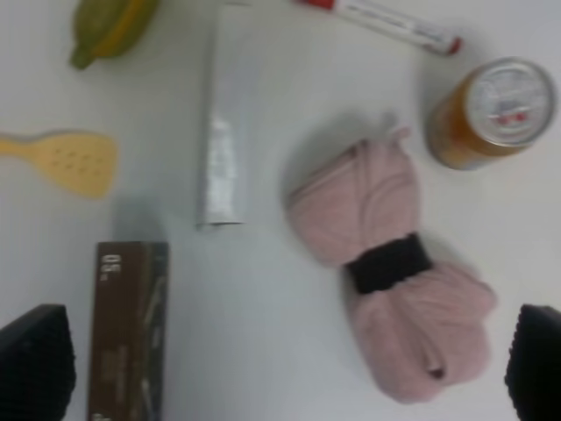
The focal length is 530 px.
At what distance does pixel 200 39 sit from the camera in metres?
0.448

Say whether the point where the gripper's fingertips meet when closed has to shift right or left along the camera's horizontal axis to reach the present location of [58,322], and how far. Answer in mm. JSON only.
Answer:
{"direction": "left", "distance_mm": 49}

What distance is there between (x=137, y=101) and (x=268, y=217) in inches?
5.69

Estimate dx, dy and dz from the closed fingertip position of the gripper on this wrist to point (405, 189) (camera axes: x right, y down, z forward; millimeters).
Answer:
(79, -44, 234)

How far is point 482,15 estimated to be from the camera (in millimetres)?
437

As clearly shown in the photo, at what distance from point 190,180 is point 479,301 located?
0.235m

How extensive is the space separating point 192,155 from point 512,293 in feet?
0.910

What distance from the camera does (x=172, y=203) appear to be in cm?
43.2

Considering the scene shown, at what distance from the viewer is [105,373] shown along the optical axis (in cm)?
31.9

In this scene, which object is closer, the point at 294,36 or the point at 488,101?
the point at 488,101

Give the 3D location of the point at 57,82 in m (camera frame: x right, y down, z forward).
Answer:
(-0.185, -0.105, 0.444)

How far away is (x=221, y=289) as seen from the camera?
1.388 feet

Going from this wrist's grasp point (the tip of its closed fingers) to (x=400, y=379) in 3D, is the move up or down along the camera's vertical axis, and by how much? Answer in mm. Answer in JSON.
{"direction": "down", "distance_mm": 87}

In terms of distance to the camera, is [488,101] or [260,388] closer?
[488,101]

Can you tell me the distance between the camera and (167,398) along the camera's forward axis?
0.414 meters

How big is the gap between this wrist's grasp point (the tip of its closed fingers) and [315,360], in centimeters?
31.4

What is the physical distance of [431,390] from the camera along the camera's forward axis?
364mm

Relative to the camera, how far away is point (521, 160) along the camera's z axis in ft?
1.421

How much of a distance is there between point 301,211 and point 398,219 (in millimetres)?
67

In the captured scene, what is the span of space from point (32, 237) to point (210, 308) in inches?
6.15

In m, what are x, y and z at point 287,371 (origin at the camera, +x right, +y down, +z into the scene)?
(0.004, 0.126, 0.420)

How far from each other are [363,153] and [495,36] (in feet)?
0.575

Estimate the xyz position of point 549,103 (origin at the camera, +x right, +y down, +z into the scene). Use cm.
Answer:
(15.9, -6.4, 32.1)

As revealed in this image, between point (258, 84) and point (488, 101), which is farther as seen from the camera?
point (258, 84)

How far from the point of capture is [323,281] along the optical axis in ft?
1.401
